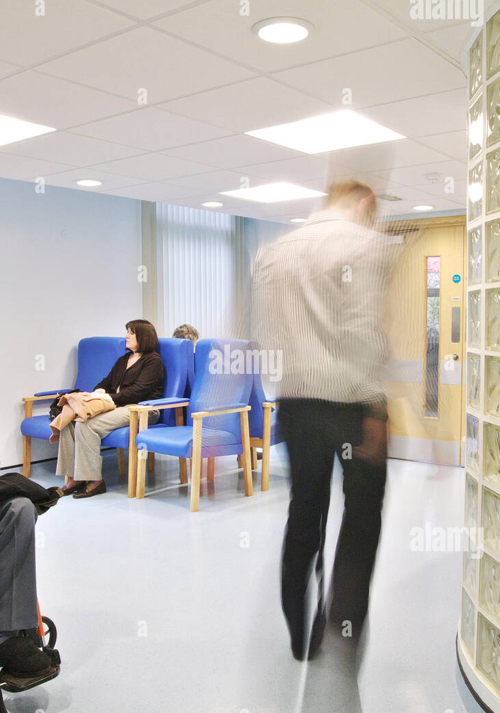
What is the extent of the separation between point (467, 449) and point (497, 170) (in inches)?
35.8

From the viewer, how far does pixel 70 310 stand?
634cm

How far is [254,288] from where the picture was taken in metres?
2.15

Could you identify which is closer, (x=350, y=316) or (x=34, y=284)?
(x=350, y=316)

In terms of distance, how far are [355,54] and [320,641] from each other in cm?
222

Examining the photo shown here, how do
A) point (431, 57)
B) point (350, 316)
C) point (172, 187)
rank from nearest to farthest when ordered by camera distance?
point (350, 316), point (431, 57), point (172, 187)

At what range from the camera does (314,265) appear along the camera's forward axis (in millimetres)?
1997

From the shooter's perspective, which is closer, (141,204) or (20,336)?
(20,336)

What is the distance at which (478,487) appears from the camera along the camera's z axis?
7.19ft

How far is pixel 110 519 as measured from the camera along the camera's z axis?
437 cm

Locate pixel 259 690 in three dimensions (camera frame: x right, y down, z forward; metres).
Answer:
(0.03, 1.14, 2.29)

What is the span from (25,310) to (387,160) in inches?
134

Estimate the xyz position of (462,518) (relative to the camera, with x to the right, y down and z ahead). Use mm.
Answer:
(1392, 1062, 4448)

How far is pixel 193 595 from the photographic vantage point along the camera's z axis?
312 centimetres

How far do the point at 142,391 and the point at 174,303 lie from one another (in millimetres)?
2204

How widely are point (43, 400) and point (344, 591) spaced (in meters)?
4.37

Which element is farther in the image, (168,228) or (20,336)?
(168,228)

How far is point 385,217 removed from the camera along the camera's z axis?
1.95 m

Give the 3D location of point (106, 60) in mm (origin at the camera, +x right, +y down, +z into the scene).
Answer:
(-572, -1172, 2782)

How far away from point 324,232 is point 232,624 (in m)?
1.71

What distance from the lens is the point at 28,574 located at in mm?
2268

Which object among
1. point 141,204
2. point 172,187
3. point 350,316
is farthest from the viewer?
point 141,204

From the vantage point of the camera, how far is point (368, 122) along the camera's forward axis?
12.1ft
